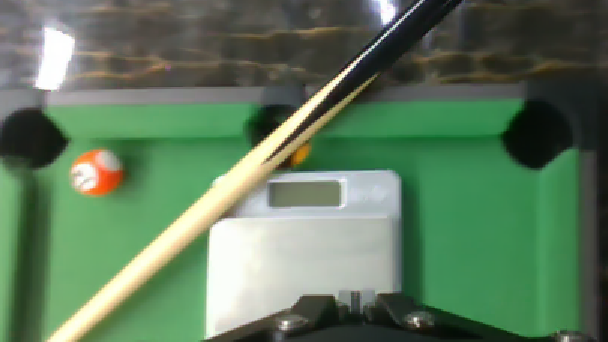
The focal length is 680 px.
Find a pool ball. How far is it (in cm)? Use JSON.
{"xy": [98, 167], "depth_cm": 37.9}
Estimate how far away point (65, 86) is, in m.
0.468
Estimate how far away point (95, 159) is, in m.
0.380
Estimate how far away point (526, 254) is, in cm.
36.7
